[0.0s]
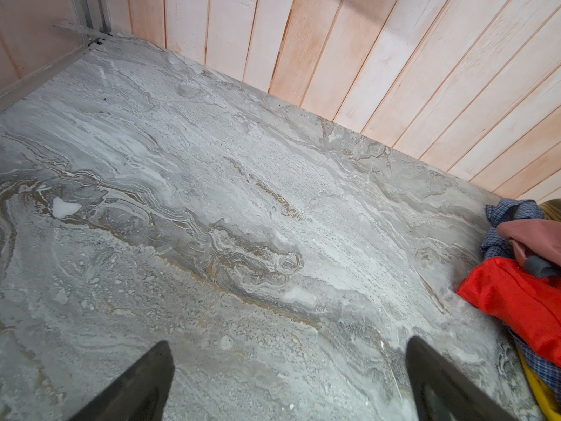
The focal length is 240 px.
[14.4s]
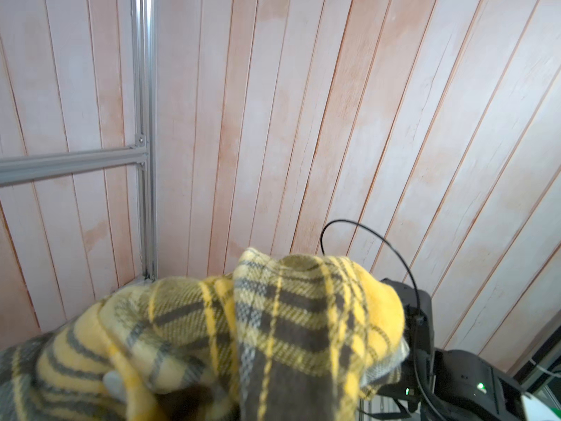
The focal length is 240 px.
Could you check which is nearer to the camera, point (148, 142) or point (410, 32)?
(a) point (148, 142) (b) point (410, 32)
b
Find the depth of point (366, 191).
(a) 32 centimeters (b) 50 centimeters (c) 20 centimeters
b
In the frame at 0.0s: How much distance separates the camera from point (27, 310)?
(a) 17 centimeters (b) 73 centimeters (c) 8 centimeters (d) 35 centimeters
a
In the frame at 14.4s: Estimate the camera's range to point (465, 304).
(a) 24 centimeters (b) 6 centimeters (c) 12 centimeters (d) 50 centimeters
d
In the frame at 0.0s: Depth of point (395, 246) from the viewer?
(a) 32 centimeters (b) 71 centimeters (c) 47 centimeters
a
